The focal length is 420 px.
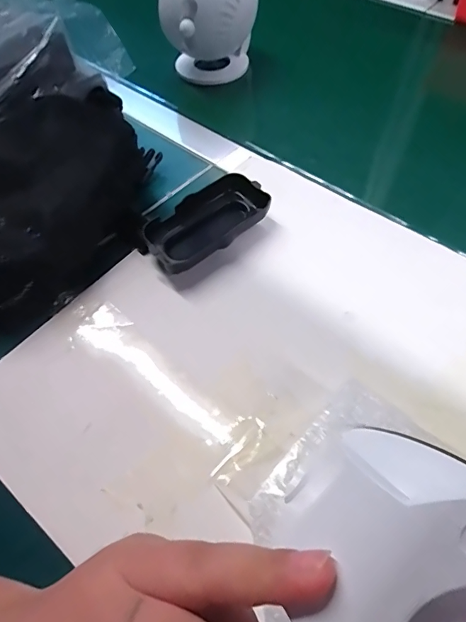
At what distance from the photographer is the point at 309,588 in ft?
0.382

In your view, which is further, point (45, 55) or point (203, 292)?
point (45, 55)

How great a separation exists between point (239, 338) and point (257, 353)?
0.73 inches

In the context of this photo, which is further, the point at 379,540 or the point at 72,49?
the point at 72,49

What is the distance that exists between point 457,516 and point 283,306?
0.219 metres

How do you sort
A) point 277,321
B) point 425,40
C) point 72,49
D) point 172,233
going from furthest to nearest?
point 425,40
point 72,49
point 172,233
point 277,321

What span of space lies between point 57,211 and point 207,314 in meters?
0.146

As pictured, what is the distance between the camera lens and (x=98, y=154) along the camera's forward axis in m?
0.380

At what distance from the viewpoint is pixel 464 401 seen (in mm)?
285

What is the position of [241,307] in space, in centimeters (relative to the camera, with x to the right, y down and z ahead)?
(0.6, -0.3, 32.7)

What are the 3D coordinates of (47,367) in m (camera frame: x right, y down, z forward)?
(-0.136, 0.041, 0.305)

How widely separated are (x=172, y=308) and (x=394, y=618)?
25.1 centimetres

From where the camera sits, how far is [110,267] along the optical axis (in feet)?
1.173

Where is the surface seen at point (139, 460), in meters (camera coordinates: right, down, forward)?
(-0.061, 0.098, 0.272)

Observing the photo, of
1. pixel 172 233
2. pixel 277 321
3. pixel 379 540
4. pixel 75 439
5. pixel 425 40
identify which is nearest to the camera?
pixel 379 540

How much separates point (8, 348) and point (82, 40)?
0.307m

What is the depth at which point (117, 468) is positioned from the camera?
0.270 metres

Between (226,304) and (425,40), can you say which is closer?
(226,304)

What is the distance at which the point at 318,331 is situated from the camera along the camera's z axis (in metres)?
0.314

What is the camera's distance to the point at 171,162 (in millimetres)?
425

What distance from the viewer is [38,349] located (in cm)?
31.3

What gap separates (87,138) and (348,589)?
0.387 meters

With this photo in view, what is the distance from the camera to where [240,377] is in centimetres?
29.5
